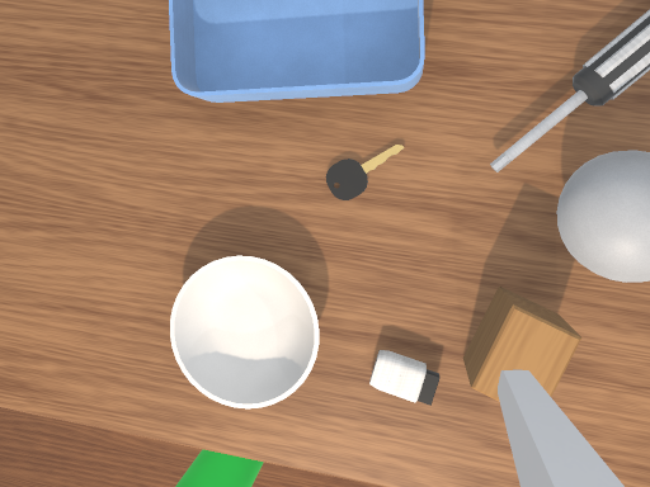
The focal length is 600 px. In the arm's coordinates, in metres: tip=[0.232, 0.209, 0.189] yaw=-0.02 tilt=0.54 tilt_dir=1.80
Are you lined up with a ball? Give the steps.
Ball: pixel (631, 216)
Going straight down, the gripper lands at: (355, 229)
Gap right in the image ≈ 0.138 m
Gap up in the image ≈ 0.015 m
Image right, in the arm's axes = (cos(yaw), sin(yaw)) = (cos(-0.02), sin(-0.02)) = (1.000, -0.020)
Image up, in the arm's axes = (-sin(yaw), cos(yaw)) = (0.020, 1.000)
Move = gap right * image right + gap up * image up = 0.138 * (1.000, -0.020) + 0.015 * (0.020, 1.000) = (0.138, 0.012) m
Goal = tip + move = (0.232, 0.209) + (0.138, 0.012) = (0.370, 0.221) m
Length of the move = sqrt(0.138^2 + 0.012^2) = 0.139 m
Lined up (within 0.02 m)? 0.139 >= 0.02, so no
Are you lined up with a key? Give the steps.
Key: pixel (354, 174)
Going straight down, the gripper lands at: (355, 229)
Gap right in the image ≈ 0.000 m
Gap up in the image ≈ 0.034 m
Image right, in the arm's axes = (cos(yaw), sin(yaw)) = (cos(-0.02), sin(-0.02)) = (1.000, -0.020)
Image up, in the arm's axes = (-sin(yaw), cos(yaw)) = (0.020, 1.000)
Move = gap right * image right + gap up * image up = 0.000 * (1.000, -0.020) + 0.034 * (0.020, 1.000) = (0.001, 0.034) m
Goal = tip + move = (0.232, 0.209) + (0.001, 0.034) = (0.233, 0.243) m
Length of the move = sqrt(0.001^2 + 0.034^2) = 0.034 m
Lined up (within 0.02 m)? 0.034 >= 0.02, so no
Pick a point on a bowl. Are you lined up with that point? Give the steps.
Bowl: pixel (244, 331)
Going straight down, the gripper lands at: (355, 229)
Gap right in the image ≈ -0.072 m
Gap up in the image ≈ -0.065 m
Image right, in the arm's axes = (cos(yaw), sin(yaw)) = (cos(-0.02), sin(-0.02)) = (1.000, -0.020)
Image up, in the arm's axes = (-sin(yaw), cos(yaw)) = (0.020, 1.000)
Move = gap right * image right + gap up * image up = -0.072 * (1.000, -0.020) + (-0.065) * (0.020, 1.000) = (-0.073, -0.064) m
Goal = tip + move = (0.232, 0.209) + (-0.073, -0.064) = (0.159, 0.145) m
Length of the move = sqrt((-0.073)^2 + (-0.064)^2) = 0.097 m
Lined up (within 0.02 m)? 0.097 >= 0.02, so no
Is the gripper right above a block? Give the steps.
Block: pixel (519, 344)
Going straight down, the gripper lands at: (355, 229)
Gap right in the image ≈ 0.090 m
Gap up in the image ≈ -0.054 m
Image right, in the arm's axes = (cos(yaw), sin(yaw)) = (cos(-0.02), sin(-0.02)) = (1.000, -0.020)
Image up, in the arm's axes = (-sin(yaw), cos(yaw)) = (0.020, 1.000)
Move = gap right * image right + gap up * image up = 0.090 * (1.000, -0.020) + (-0.054) * (0.020, 1.000) = (0.089, -0.056) m
Goal = tip + move = (0.232, 0.209) + (0.089, -0.056) = (0.321, 0.153) m
Length of the move = sqrt(0.089^2 + (-0.056)^2) = 0.105 m
Lined up (within 0.02 m)? 0.105 >= 0.02, so no
